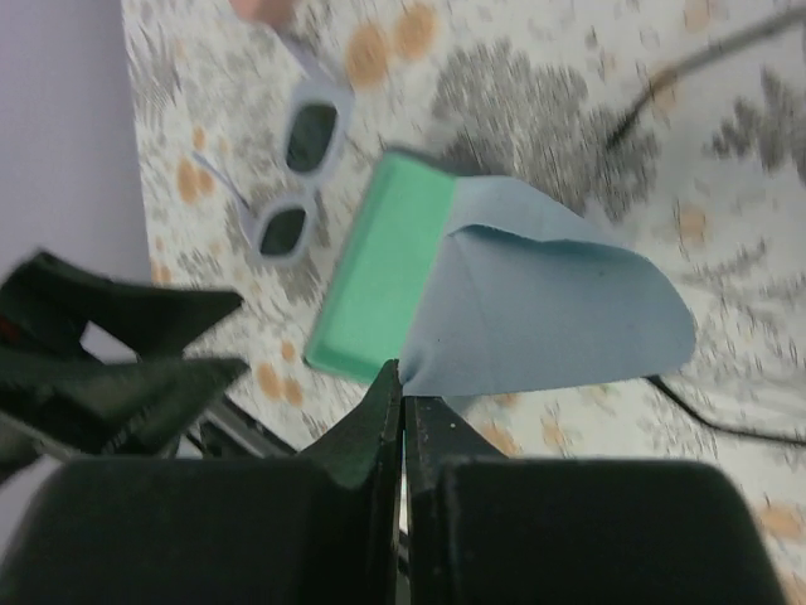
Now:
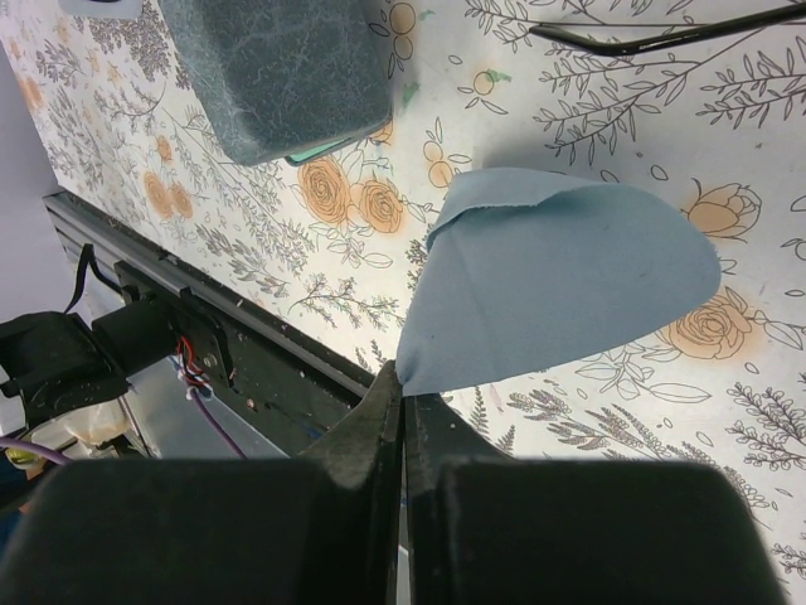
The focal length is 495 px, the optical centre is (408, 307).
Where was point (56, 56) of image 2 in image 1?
[200, 260]
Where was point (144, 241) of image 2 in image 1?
[239, 410]
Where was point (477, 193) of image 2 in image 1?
moved
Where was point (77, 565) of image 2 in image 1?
on the gripper
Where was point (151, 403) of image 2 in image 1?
hidden
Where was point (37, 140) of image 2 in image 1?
hidden
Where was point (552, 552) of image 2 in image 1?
on the gripper
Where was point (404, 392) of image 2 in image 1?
on the gripper
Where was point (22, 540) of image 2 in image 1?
on the gripper
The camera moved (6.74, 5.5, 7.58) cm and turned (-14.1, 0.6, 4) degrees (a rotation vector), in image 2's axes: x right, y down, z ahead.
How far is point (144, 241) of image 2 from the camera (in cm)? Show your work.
Same point in image 1: (239, 410)
Lens distortion: small
Without the rotation = (239, 410) rotated by (14.1, -0.6, -4) degrees = (240, 298)
Disparity in x = 240 − 144 = 96 px
Pixels from centre = 240 − 408 = -168 px
Depth = (focal length × move right − pixels from centre × move ahead) / disparity = (495 × 6.74 − (-168) × 7.58) / 96 = (3336.3 − (-1273.44)) / 96 = 4609.74 / 96 = 48.0 cm
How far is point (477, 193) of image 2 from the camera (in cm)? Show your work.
Same point in image 1: it moved, so can't triangulate
Depth ≈ 15.9 cm
